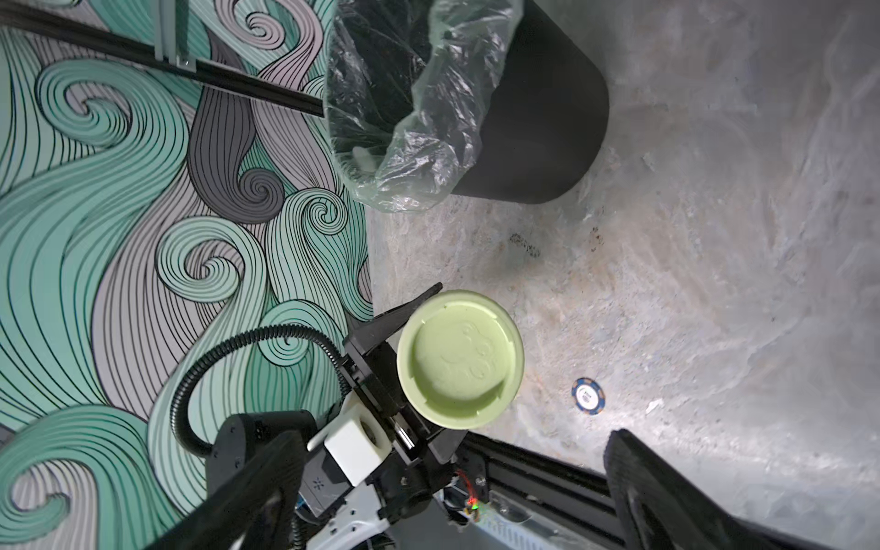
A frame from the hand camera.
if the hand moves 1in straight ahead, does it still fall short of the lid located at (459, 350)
Yes
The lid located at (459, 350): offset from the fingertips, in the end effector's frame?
Right: 0.2in, then down: 1.5in, then forward: 3.5in
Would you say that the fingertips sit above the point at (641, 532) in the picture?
Yes
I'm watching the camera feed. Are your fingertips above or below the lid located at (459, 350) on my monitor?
Below
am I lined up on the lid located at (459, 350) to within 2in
Yes
